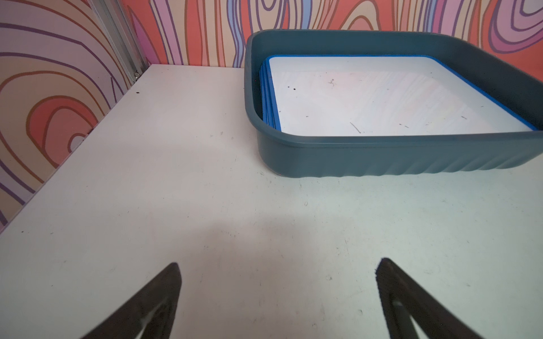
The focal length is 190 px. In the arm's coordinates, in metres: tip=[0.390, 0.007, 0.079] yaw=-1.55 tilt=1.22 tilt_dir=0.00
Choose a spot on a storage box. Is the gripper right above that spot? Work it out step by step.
Storage box: at (396, 159)
Spot straight below the gripper: (266, 301)
Offset right in the picture: about 0.120 m
Offset up in the picture: about 0.100 m
Picture right, in the arm's axes = (cos(yaw), sin(yaw)) = (cos(-1.55), sin(-1.55)) = (0.021, -1.000)
Picture up, in the arm's axes = (-sin(yaw), cos(yaw)) = (1.000, 0.021)
Move = offset right * picture right + offset up * picture up = 0.120 * (0.021, -1.000) + 0.100 * (1.000, 0.021) = (0.103, -0.118) m
Target = tip + move = (0.390, 0.007) + (0.103, -0.118) = (0.493, -0.111) m
Length of the move = sqrt(0.103^2 + (-0.118)^2) = 0.157 m
Lined up (within 0.02 m)? 0.157 >= 0.02, so no
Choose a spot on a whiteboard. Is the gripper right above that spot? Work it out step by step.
Whiteboard: at (382, 99)
Spot straight below the gripper: (266, 301)
Offset right in the picture: about 0.145 m
Offset up in the picture: about 0.201 m
Picture right, in the arm's axes = (cos(yaw), sin(yaw)) = (cos(-1.55), sin(-1.55)) = (0.021, -1.000)
Picture up, in the arm's axes = (-sin(yaw), cos(yaw)) = (1.000, 0.021)
Move = offset right * picture right + offset up * picture up = 0.145 * (0.021, -1.000) + 0.201 * (1.000, 0.021) = (0.204, -0.141) m
Target = tip + move = (0.390, 0.007) + (0.204, -0.141) = (0.594, -0.134) m
Length of the move = sqrt(0.204^2 + (-0.141)^2) = 0.248 m
Lined up (within 0.02 m)? 0.248 >= 0.02, so no
